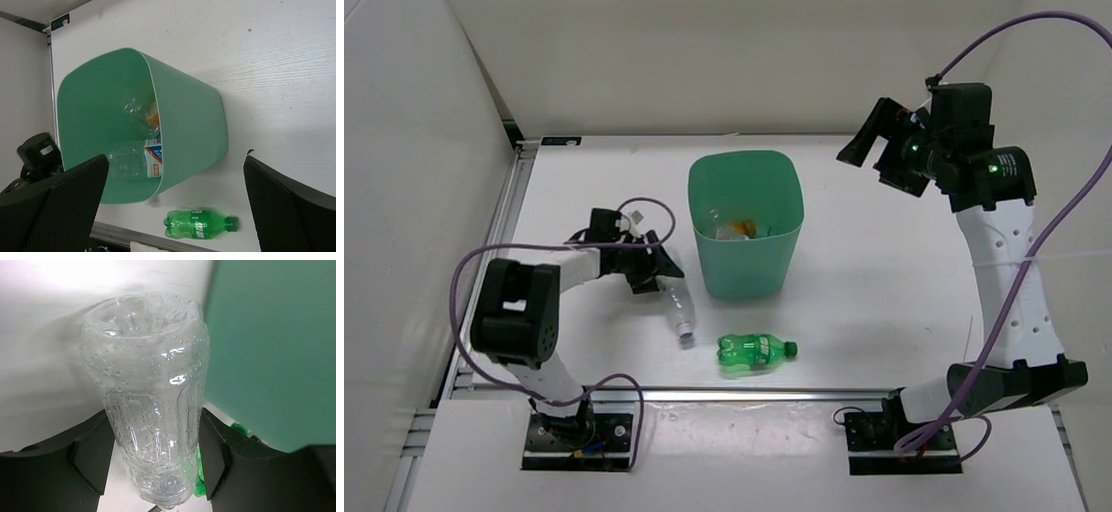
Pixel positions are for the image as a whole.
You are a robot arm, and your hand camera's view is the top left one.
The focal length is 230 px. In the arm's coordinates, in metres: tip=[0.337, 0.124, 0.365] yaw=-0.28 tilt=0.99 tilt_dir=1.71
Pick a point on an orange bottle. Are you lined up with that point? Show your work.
Orange bottle: at (153, 114)
Where the gripper would land if lowered straight down: (274, 140)
Gap right in the image ≈ -0.237 m
Gap up in the image ≈ 0.050 m
Image right, in the arm's axes = (cos(yaw), sin(yaw)) = (cos(-0.28), sin(-0.28)) = (0.961, -0.276)
Image up, in the arm's axes = (-sin(yaw), cos(yaw)) = (0.276, 0.961)
Move = gap right × image right + gap up × image up = -0.237 × (0.961, -0.276) + 0.050 × (0.276, 0.961) = (-0.214, 0.113) m
New position = tip + move = (0.337, 0.124) + (-0.214, 0.113) = (0.123, 0.237) m
Distance to move = √((-0.214)² + 0.113²) = 0.242 m
Lined up (within 0.02 m)? 0.242 ≥ 0.02, so no
